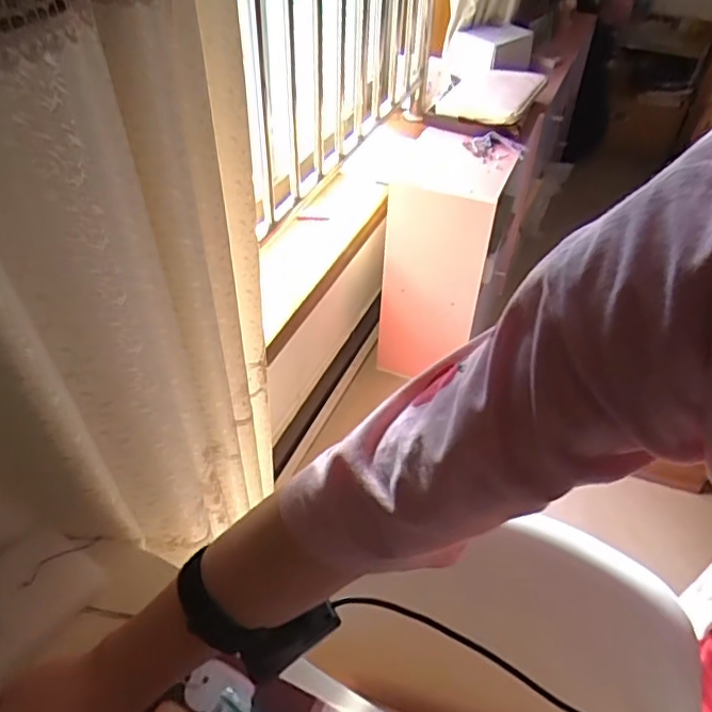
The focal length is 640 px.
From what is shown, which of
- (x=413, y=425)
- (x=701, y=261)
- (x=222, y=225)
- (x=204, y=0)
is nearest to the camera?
(x=701, y=261)

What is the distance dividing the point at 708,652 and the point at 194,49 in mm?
619

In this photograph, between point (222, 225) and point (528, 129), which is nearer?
point (222, 225)

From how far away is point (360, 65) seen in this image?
62.35 inches

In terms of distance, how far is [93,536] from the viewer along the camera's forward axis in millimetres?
575

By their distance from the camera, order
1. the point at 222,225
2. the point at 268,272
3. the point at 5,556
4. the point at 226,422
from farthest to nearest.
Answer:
the point at 268,272 → the point at 226,422 → the point at 222,225 → the point at 5,556

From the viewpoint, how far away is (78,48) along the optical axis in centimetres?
35.6

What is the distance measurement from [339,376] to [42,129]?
4.606 feet

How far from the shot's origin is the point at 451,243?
1.486 metres

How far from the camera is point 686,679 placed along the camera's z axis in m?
0.484

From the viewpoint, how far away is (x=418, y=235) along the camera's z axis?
1480mm

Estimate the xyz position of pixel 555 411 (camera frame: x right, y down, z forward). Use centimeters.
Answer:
(8.2, 2.3, 26.2)

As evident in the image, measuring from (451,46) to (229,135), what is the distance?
4.457 ft

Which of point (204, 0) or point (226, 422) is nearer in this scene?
point (204, 0)

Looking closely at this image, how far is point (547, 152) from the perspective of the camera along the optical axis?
211.2 cm

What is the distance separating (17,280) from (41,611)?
274mm

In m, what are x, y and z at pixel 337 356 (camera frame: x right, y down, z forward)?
(-0.049, 0.001, 1.690)

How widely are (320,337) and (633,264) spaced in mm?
1303

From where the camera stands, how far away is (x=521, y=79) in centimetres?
164.2

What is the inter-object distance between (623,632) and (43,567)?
0.469 metres

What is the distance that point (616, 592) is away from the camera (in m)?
0.519

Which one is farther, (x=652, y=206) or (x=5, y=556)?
(x=5, y=556)

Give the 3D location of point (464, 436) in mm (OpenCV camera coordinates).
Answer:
(47, 35, 280)
